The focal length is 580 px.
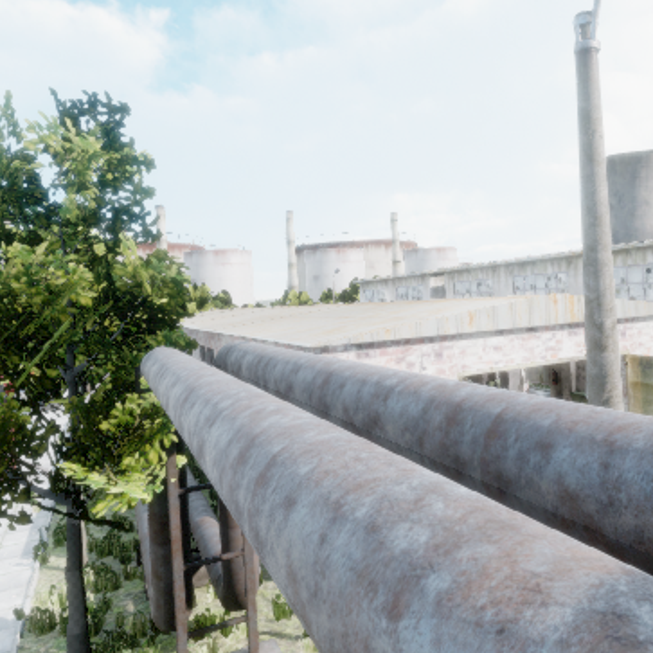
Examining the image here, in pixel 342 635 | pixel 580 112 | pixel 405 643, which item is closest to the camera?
pixel 405 643

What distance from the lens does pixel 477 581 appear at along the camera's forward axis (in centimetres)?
106

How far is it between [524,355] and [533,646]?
1382 cm

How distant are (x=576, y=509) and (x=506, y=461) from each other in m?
0.42

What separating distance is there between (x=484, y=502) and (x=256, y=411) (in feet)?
5.56

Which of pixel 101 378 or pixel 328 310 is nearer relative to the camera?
pixel 101 378

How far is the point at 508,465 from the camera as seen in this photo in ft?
7.73

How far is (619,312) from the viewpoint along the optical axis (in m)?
14.6

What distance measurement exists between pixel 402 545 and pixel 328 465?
2.02ft

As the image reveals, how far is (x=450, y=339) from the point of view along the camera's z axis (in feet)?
43.1

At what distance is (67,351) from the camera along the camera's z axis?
32.1 feet

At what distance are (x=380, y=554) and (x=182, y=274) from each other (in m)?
8.93

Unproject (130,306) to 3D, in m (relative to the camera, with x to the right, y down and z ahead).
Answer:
(-2.74, -0.30, 8.87)

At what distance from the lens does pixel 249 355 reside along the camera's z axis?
23.9ft

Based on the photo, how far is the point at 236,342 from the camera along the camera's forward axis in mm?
8611

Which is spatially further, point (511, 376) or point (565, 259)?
point (565, 259)

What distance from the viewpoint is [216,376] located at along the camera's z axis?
4.39 m

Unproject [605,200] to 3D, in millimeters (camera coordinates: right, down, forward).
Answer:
(3137, -1410, 5999)

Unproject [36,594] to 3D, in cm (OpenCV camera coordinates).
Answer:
(-601, 570, 1370)

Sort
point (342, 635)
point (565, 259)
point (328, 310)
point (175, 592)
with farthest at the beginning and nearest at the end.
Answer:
point (565, 259)
point (328, 310)
point (175, 592)
point (342, 635)

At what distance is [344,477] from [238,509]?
80cm

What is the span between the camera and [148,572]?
11.3 metres

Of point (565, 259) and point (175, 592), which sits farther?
point (565, 259)
